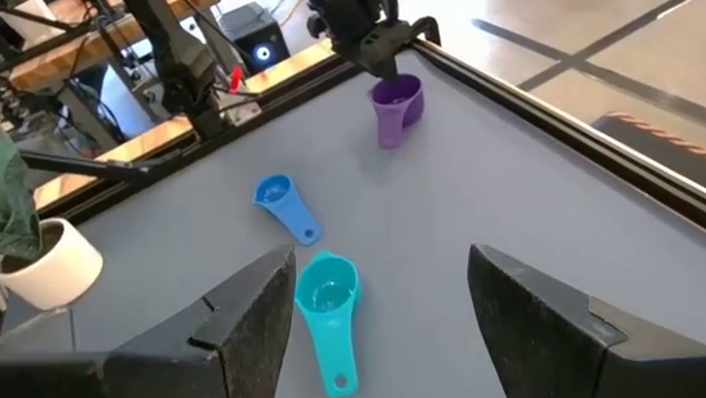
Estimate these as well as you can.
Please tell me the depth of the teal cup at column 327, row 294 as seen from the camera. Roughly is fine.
Around 0.44 m
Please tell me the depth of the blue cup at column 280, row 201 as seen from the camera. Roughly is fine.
Around 0.54 m
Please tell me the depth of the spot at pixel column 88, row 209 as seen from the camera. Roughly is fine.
Around 0.69 m
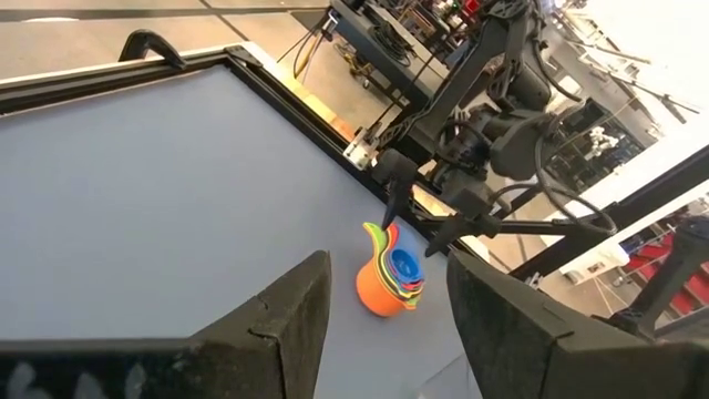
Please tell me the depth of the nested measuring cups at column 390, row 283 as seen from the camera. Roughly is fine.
Around 0.46 m
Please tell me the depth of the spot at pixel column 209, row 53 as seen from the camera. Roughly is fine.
Around 0.64 m
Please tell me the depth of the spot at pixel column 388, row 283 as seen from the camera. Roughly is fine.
Around 0.47 m
